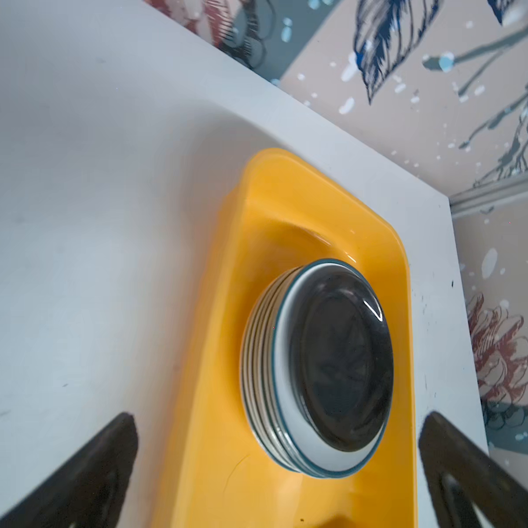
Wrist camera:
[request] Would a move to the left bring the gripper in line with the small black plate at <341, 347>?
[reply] no
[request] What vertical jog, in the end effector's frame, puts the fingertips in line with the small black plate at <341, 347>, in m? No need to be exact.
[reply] down: 0.12
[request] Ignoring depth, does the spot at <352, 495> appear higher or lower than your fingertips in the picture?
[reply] lower
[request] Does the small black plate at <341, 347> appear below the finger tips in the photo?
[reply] no
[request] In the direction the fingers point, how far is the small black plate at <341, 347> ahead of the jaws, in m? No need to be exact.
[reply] 0.16
